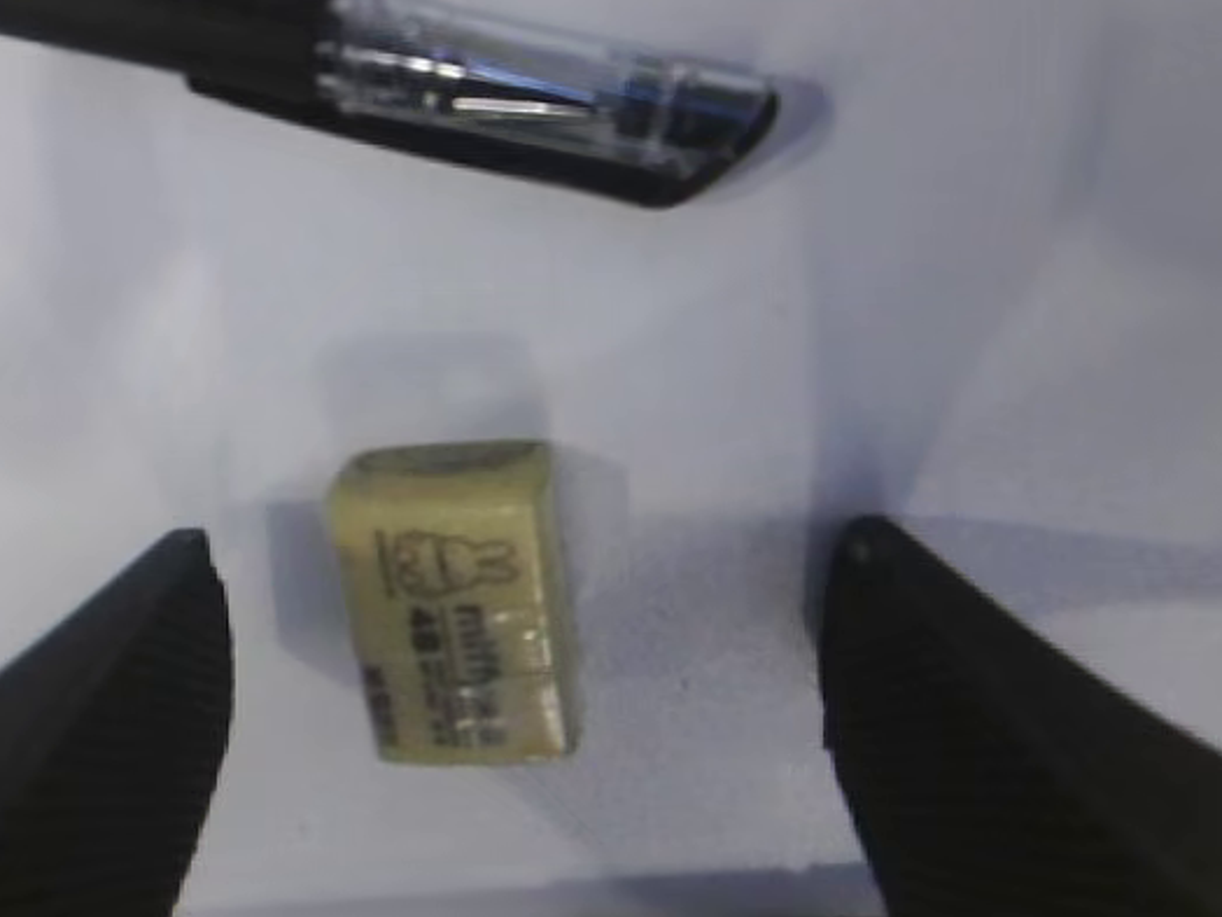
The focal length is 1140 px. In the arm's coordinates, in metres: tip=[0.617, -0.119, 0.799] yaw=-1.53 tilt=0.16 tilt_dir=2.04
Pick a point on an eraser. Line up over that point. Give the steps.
Eraser: at (460, 598)
Spot straight below the gripper: (520, 556)
Offset right in the picture ≈ -0.005 m
Offset up in the picture ≈ 0.002 m
Picture right, in the arm's axes = (cos(yaw), sin(yaw)) = (cos(-1.53), sin(-1.53)) = (0.041, -0.999)
Picture up, in the arm's axes = (-sin(yaw), cos(yaw)) = (0.999, 0.041)
Move = offset right × picture right + offset up × picture up = -0.005 × (0.041, -0.999) + 0.002 × (0.999, 0.041) = (0.002, 0.005) m
Goal = tip + move = (0.617, -0.119) + (0.002, 0.005) = (0.619, -0.114) m
Length of the move = √(0.002² + 0.005²) = 0.005 m
Lined up to begin with (within 0.02 m)? 0.005 < 0.02, so yes
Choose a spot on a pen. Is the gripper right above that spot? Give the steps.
Pen: at (367, 61)
Spot straight below the gripper: (520, 556)
Offset right in the picture ≈ -0.014 m
Offset up in the picture ≈ 0.053 m
Picture right, in the arm's axes = (cos(yaw), sin(yaw)) = (cos(-1.53), sin(-1.53)) = (0.041, -0.999)
Picture up, in the arm's axes = (-sin(yaw), cos(yaw)) = (0.999, 0.041)
Move = offset right × picture right + offset up × picture up = -0.014 × (0.041, -0.999) + 0.053 × (0.999, 0.041) = (0.052, 0.016) m
Goal = tip + move = (0.617, -0.119) + (0.052, 0.016) = (0.669, -0.103) m
Length of the move = √(0.052² + 0.016²) = 0.054 m
Lined up (within 0.02 m)? 0.054 ≥ 0.02, so no
